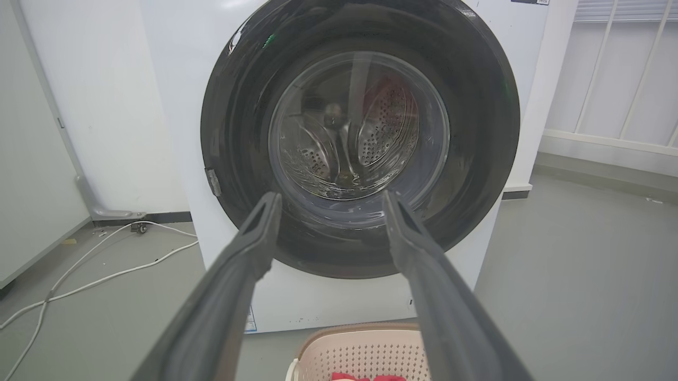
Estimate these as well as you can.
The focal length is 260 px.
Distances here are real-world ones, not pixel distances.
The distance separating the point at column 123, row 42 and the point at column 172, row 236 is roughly 72.2cm.
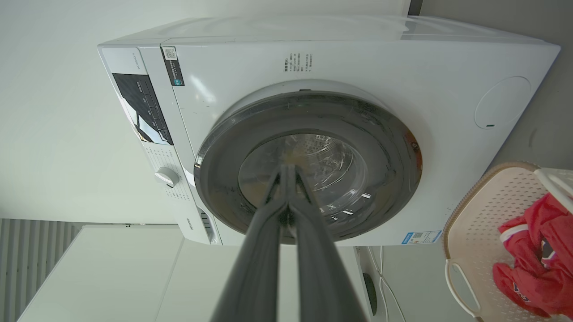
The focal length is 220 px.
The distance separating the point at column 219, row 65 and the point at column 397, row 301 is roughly 127.3cm.
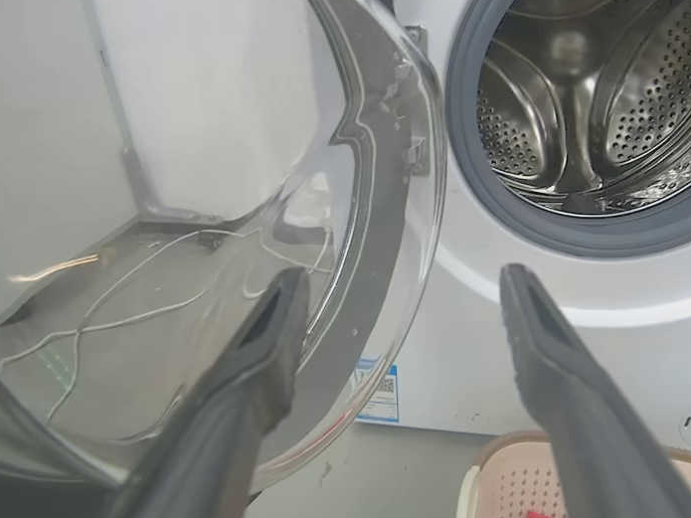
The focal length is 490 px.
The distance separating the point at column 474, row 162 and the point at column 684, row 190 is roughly 23.5cm.
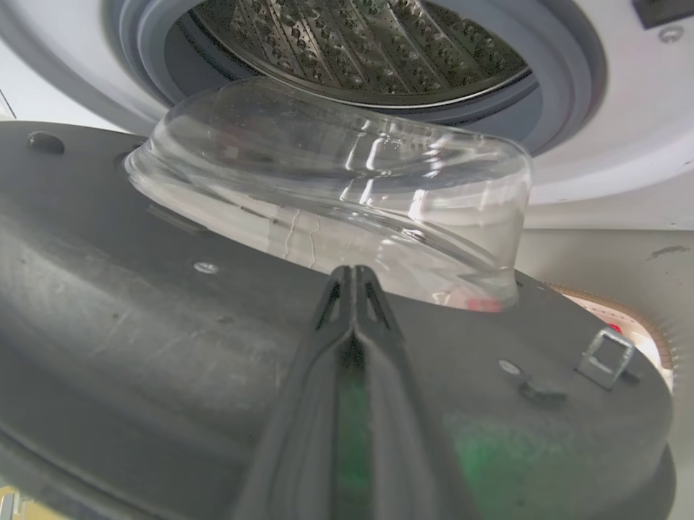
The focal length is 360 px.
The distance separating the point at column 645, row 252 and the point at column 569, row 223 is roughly 11.0cm.
